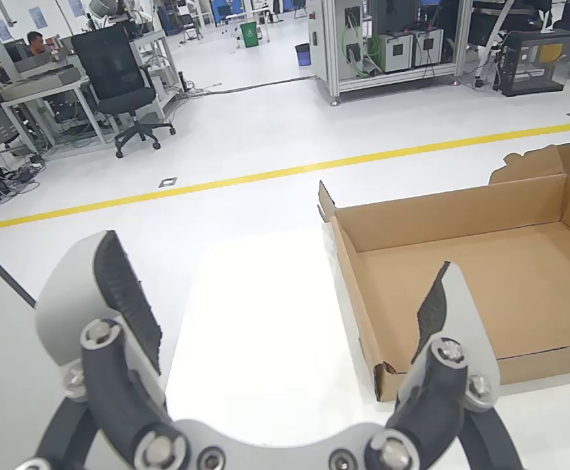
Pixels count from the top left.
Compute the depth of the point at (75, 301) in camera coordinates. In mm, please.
about 83 millimetres
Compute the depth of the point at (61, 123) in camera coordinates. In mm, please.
about 3701 millimetres
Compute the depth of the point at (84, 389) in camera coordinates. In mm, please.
about 74 millimetres
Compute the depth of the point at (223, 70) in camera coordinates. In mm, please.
about 4825 millimetres
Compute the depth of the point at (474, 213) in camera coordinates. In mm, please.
about 416 millimetres
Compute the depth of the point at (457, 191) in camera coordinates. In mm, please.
about 409 millimetres
